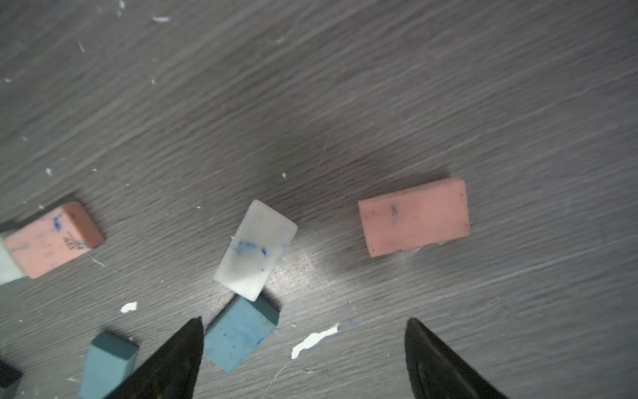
**Question:** Which side would I find the white eraser @ <257, 248> on relative to my fingers, left or right?
**Answer:** left

**Question:** which way to nudge the arm for the pink eraser @ <414, 218>, left or right
**Answer:** right

**Question:** image from the wrist: is it up or down to get on the pink eraser @ <414, 218>
**Answer:** up

**Question:** Whether the blue eraser @ <240, 333> is to the gripper's right.
**Answer:** No

